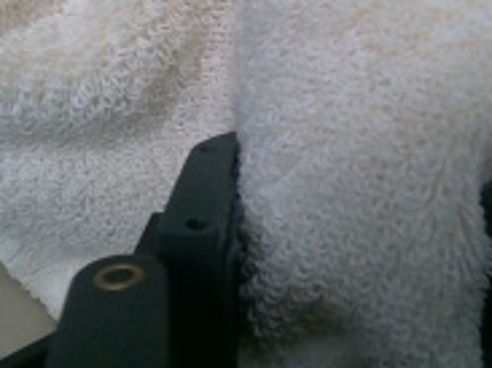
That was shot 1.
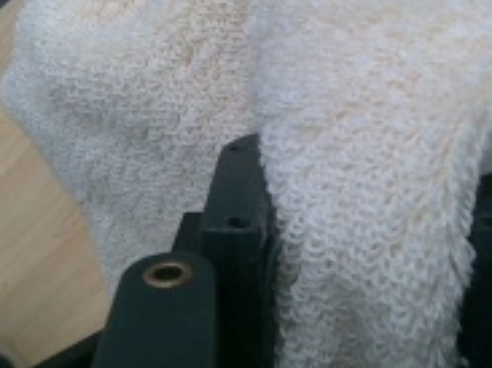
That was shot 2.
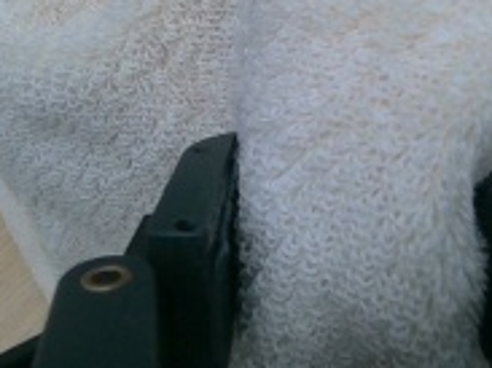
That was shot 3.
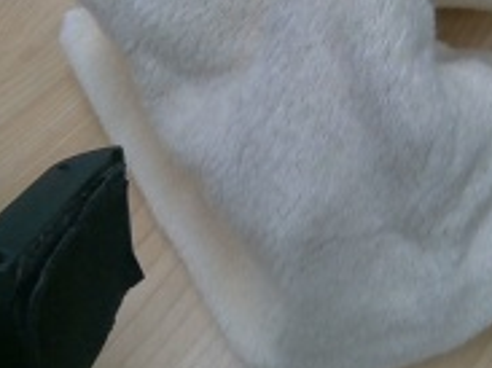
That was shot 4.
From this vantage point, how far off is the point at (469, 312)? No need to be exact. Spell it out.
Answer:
Twenty centimetres
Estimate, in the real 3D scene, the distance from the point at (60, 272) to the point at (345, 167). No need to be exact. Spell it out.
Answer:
Eleven centimetres
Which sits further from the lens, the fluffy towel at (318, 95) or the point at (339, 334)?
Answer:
The point at (339, 334)
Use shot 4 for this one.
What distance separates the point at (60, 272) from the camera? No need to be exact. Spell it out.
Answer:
Eight centimetres
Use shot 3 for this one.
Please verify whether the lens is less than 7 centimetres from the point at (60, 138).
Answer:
No
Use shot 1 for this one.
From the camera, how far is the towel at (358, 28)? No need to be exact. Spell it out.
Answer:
Eight centimetres
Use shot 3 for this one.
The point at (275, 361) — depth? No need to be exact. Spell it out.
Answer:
Eight centimetres
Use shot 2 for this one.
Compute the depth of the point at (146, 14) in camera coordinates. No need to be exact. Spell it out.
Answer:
Fourteen centimetres
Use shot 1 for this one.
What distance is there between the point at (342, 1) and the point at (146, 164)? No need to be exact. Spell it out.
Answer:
Four centimetres
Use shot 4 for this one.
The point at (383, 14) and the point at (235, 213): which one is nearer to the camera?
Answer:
The point at (383, 14)
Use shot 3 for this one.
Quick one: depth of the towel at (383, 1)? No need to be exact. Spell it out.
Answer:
Nine centimetres
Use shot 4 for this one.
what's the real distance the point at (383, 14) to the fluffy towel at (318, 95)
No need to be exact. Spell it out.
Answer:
Three centimetres
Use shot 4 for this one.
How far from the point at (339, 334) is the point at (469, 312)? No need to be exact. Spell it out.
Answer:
Five centimetres
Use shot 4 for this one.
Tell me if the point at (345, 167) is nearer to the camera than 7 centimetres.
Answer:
No
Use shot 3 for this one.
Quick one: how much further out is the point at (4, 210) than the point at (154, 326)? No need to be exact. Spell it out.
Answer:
Fifteen centimetres
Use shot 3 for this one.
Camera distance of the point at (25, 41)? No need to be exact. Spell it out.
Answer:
Thirteen centimetres
